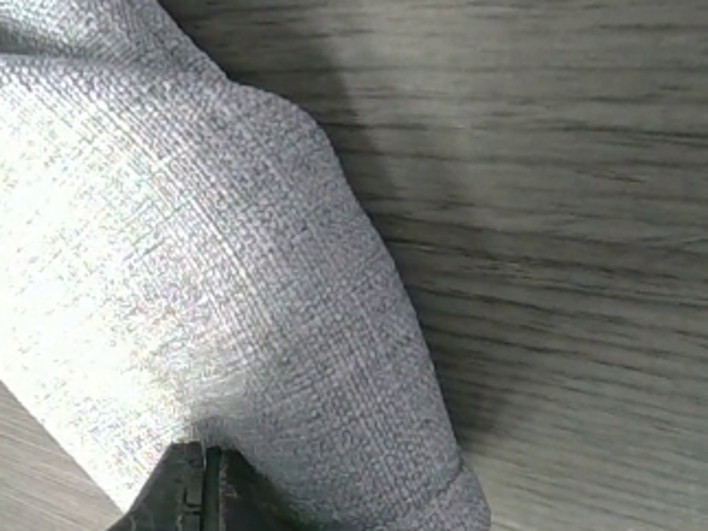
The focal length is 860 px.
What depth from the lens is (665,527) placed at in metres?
0.127

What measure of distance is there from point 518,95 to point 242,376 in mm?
50

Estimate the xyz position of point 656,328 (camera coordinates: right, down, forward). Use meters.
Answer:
(0.038, 0.008, 0.114)

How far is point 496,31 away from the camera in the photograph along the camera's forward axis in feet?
0.352

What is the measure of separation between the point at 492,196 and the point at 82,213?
0.182 feet

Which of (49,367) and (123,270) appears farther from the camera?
(49,367)

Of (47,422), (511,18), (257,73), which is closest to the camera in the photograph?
(511,18)

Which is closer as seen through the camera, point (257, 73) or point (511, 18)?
point (511, 18)

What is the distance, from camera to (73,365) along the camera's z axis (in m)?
0.140

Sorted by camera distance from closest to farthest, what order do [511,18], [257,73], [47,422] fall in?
[511,18], [257,73], [47,422]

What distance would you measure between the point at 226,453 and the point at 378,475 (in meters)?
0.026

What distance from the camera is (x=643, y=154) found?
0.347 feet

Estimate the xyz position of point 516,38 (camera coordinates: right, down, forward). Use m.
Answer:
(0.018, -0.026, 0.107)

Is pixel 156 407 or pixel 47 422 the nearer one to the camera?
pixel 156 407

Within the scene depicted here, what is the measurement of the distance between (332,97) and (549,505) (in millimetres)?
70

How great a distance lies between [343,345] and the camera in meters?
0.115

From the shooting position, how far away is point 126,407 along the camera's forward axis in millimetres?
139

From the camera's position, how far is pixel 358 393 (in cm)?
11.7

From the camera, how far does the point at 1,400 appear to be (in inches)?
8.20

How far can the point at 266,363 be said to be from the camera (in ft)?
0.381

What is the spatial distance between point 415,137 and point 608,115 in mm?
24

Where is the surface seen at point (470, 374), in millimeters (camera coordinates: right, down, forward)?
(17, 17, 132)

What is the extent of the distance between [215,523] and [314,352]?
0.087ft
